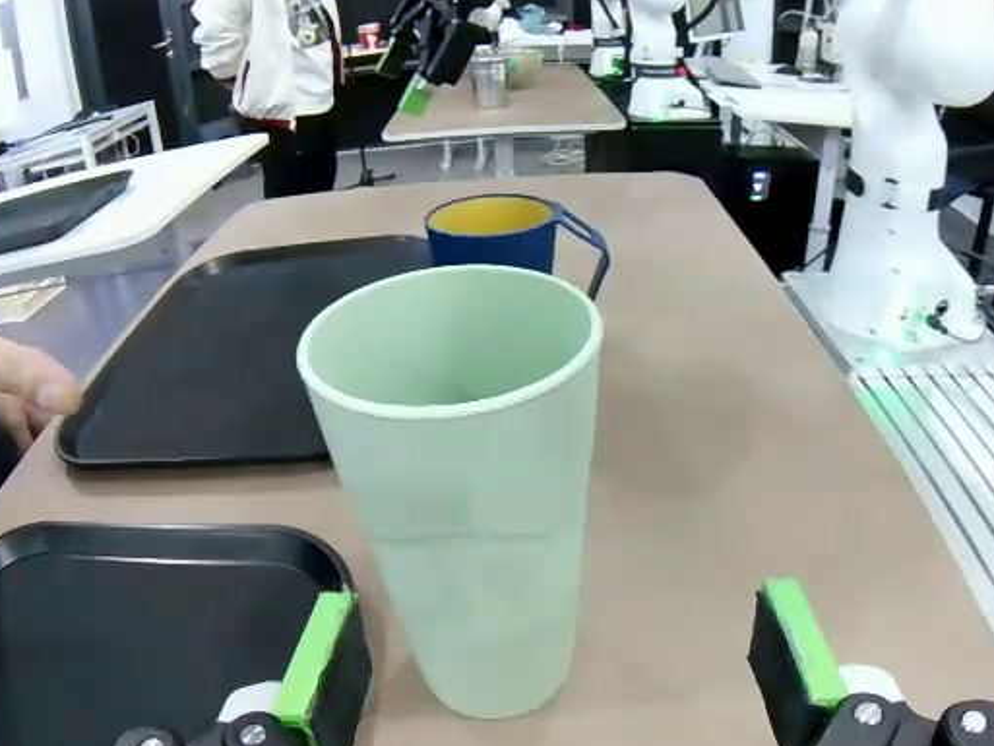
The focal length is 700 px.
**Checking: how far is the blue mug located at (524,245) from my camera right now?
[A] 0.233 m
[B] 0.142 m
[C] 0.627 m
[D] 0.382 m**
D

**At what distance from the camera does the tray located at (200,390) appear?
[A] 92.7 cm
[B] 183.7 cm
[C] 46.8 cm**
C

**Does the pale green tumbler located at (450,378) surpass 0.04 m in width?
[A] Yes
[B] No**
A

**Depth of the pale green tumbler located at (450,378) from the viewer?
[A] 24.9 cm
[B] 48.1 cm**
A

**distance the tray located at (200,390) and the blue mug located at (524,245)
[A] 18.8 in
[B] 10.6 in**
B

